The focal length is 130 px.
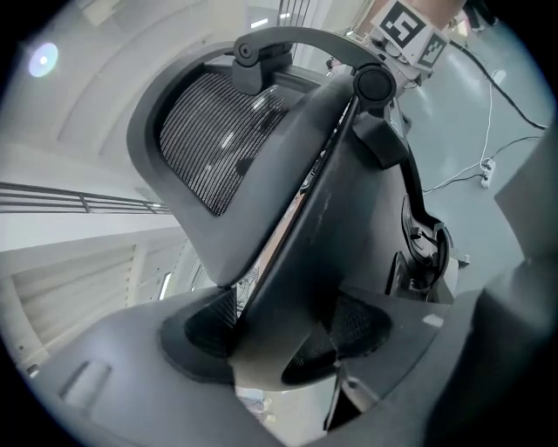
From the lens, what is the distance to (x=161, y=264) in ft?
7.384

